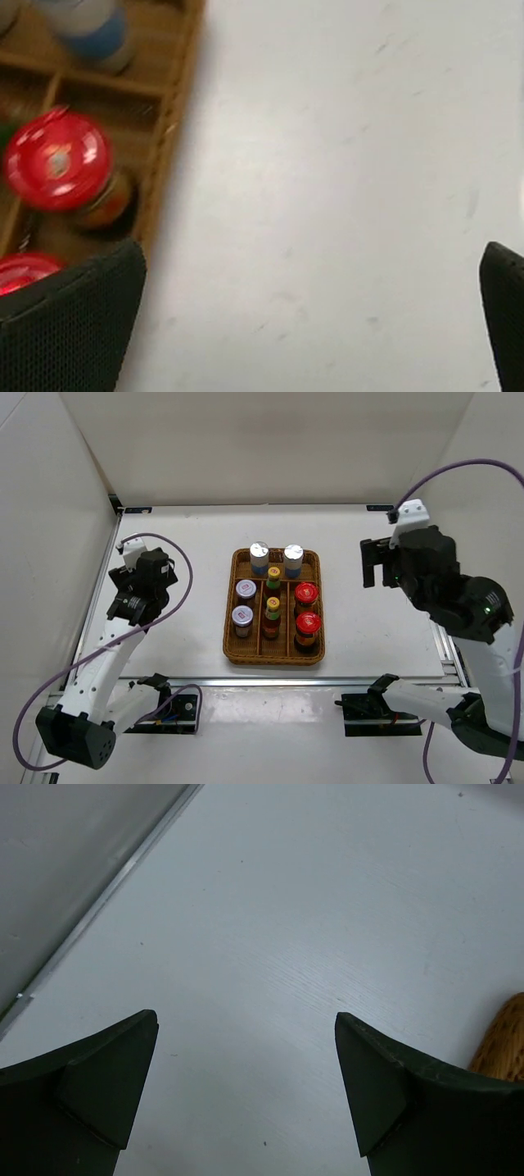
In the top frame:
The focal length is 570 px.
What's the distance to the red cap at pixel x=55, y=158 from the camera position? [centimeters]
About 36.0 cm.
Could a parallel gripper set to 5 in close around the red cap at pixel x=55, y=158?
Yes.
